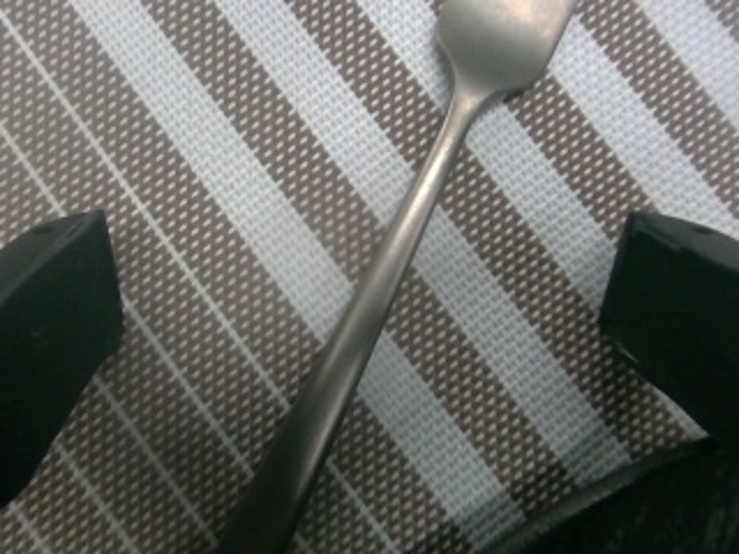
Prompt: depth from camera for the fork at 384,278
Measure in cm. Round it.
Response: About 9 cm

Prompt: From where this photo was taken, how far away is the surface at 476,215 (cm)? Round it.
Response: About 10 cm

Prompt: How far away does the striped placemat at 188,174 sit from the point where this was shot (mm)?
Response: About 94 mm

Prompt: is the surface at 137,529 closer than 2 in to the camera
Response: No

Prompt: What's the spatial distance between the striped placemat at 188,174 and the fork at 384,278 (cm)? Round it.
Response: About 4 cm

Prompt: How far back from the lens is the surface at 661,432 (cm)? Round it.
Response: About 10 cm

